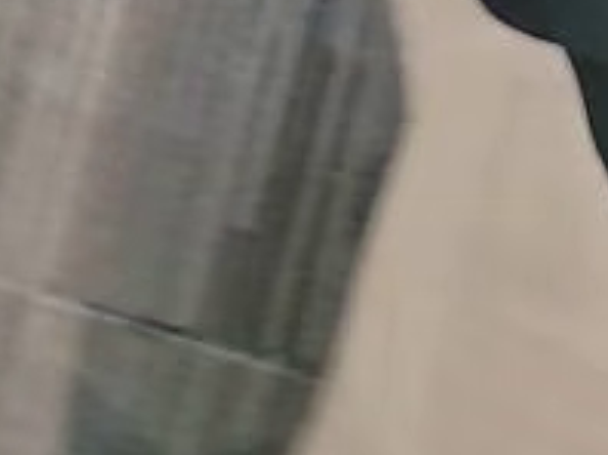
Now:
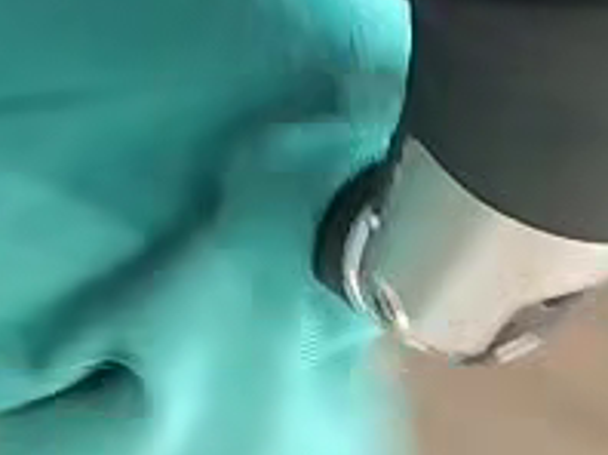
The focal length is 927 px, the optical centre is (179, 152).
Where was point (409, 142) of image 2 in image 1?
on the gripper
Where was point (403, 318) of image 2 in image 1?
on the gripper
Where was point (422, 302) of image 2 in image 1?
on the gripper
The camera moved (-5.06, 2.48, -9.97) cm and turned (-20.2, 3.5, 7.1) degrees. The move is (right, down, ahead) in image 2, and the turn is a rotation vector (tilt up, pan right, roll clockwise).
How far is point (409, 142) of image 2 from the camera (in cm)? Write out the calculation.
In image 1: it moves with the camera, so can't triangulate
Depth ≈ 7.9 cm
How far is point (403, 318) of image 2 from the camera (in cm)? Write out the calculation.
In image 1: it moves with the camera, so can't triangulate
Depth ≈ 9.3 cm
